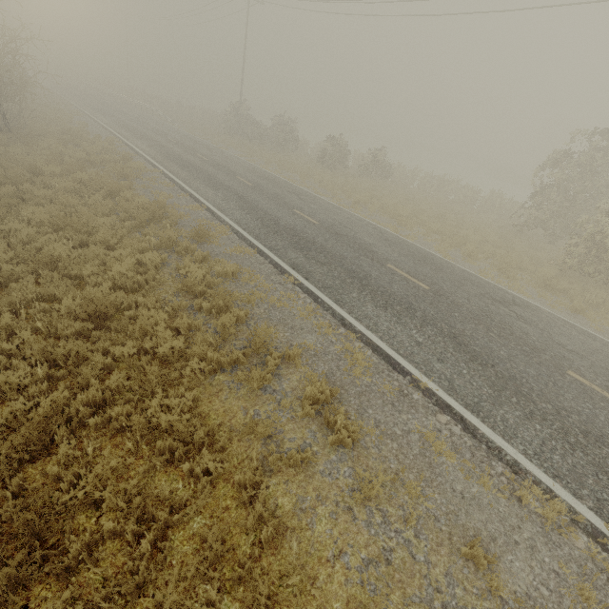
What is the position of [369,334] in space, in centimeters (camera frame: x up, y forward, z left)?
(-74, 754, -161)

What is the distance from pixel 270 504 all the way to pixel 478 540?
2.80 metres

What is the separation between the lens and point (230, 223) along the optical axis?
39.6 ft

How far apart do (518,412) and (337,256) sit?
6.92m

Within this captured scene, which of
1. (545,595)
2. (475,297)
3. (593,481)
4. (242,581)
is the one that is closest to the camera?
(242,581)

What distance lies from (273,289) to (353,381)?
3.70m

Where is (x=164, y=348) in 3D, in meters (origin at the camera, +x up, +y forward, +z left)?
(-0.83, 5.70, 2.63)

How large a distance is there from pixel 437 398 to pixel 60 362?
713 centimetres

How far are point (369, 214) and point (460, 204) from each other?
11.4 metres

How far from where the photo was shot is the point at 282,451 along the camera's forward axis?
485 centimetres

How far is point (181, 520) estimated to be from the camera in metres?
3.87

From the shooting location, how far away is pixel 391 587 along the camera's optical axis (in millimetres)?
3658

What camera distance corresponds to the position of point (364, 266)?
34.7 feet

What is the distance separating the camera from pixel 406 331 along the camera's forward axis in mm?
7820

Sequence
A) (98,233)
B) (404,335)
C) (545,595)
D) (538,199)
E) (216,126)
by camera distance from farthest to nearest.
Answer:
(216,126), (538,199), (98,233), (404,335), (545,595)

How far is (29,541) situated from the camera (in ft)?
11.0

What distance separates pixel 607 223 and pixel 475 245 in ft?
15.4

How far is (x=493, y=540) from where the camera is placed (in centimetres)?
427

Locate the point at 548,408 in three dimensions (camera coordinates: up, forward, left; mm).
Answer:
(-2165, 6328, -5072)

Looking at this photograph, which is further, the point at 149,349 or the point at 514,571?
the point at 149,349

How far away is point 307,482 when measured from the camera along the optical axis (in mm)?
4508

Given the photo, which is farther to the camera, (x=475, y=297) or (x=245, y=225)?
(x=245, y=225)
